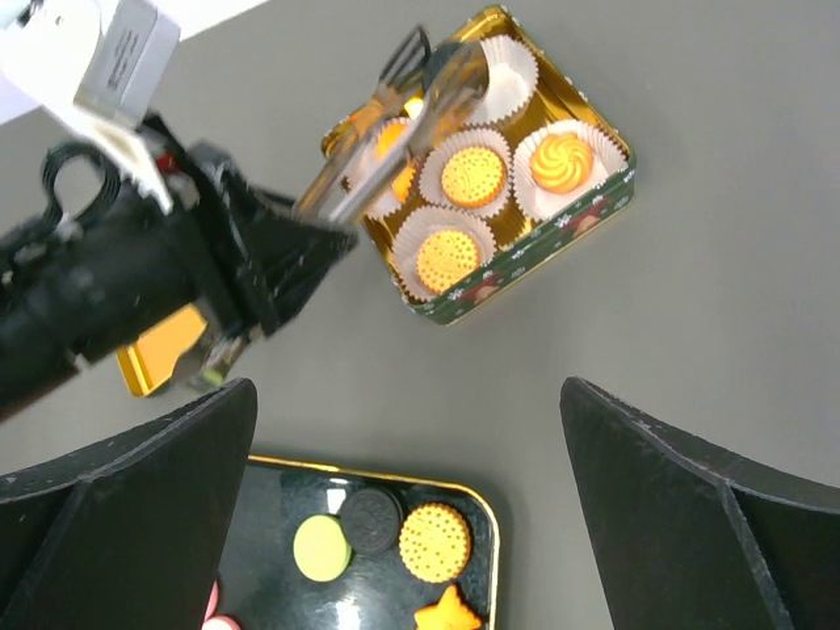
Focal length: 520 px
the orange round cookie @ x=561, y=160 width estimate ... 0.041 metres
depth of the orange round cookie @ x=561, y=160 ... 0.351 metres
